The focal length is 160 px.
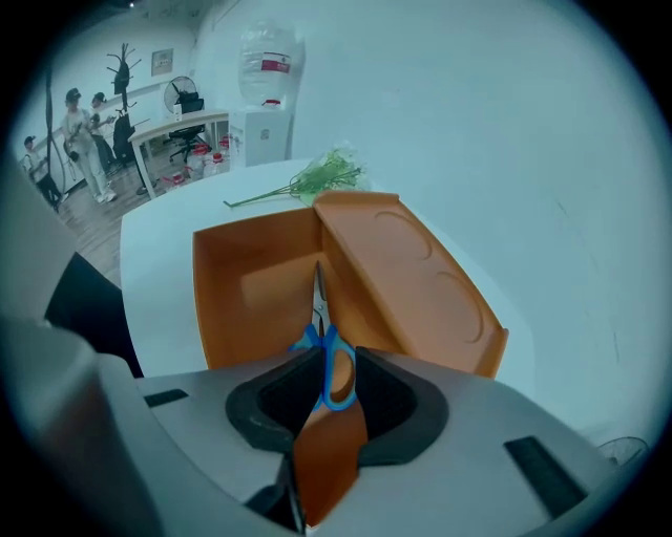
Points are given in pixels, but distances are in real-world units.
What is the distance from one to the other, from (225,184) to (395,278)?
0.322 meters

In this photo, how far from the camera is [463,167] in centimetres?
35.9

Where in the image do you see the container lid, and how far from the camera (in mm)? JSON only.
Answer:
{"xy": [404, 266], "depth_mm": 145}

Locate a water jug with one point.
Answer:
(267, 59)

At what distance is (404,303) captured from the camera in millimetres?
121

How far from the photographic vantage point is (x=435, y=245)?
6.99 inches

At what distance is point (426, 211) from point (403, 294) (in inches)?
19.36

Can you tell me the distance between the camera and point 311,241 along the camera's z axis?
17.7 cm

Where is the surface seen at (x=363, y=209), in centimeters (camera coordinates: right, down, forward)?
(3.0, -6.9, 17.7)

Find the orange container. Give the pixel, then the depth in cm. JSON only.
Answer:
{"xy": [252, 282], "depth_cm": 14.7}

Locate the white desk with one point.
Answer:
[158,242]

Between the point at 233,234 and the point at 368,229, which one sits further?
the point at 368,229

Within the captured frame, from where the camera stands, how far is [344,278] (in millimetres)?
167

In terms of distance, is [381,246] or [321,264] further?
[321,264]

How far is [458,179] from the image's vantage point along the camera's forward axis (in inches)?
15.34

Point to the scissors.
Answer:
[334,370]

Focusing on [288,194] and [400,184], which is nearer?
[288,194]

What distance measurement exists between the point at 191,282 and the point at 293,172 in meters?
0.287

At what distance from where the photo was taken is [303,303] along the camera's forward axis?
15.1cm

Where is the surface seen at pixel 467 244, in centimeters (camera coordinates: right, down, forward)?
(40.4, -7.3, 41.1)

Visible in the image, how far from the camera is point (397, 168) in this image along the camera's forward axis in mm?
519

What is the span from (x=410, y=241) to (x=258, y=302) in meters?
0.172
